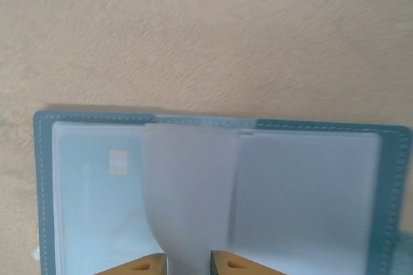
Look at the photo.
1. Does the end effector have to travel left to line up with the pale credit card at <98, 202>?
yes
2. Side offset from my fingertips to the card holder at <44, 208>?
73 millimeters to the left
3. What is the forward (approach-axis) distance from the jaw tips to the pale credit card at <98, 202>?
approx. 40 millimeters
